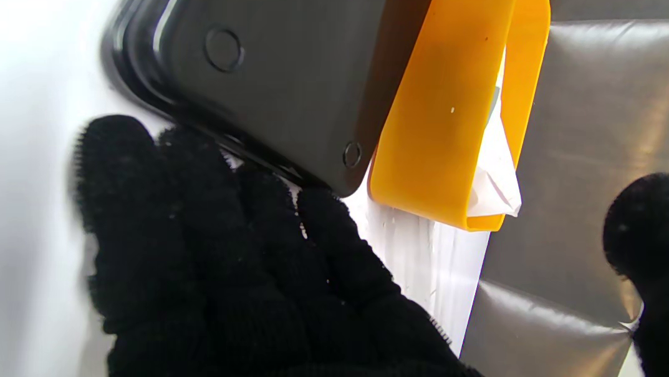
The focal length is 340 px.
Give the depth of the orange tray located at (446, 104) relative to the camera. A rough figure will do.
=> 7 inches
Quick one: depth of the point at (5, 299)? A rough figure will do.
=> 3 inches
how much further is the point at (533, 280) than the point at (45, 309) from the cam
A rough figure will do.
=> 14 inches
Please verify whether the lens is less than 6.5 inches from the black box located at (284, 67). (yes/no)
=> yes
From the camera, how far is the point at (432, 180)? A rough figure will do.
=> 7 inches
Which of the point at (580, 354) and the point at (341, 169) is the camera farther from?
=> the point at (580, 354)
How far does the orange tray located at (446, 104) sit from the black box located at (284, 67)? A rough figure will do.
=> 4 inches
How far does the point at (622, 54) lie from the point of view of this shot? A rough figure will do.
=> 17 inches
